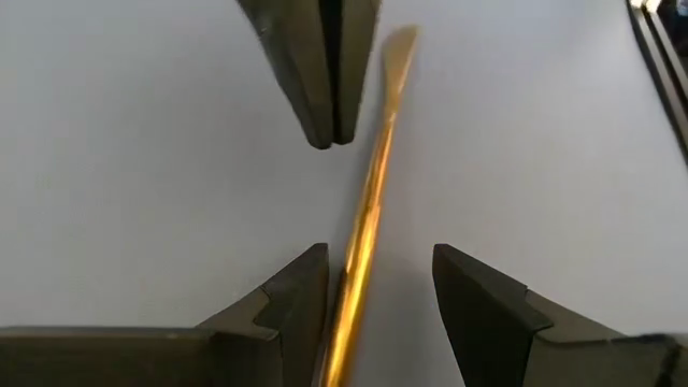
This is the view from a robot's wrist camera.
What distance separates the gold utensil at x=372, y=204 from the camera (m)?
0.120 meters

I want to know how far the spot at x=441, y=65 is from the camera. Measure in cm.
17.1 centimeters

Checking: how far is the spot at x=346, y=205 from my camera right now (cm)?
12.0 centimeters

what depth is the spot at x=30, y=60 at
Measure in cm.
13.2 centimeters

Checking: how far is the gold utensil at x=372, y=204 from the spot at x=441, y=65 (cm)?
9.3 centimeters

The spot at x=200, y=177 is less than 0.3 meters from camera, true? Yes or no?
yes

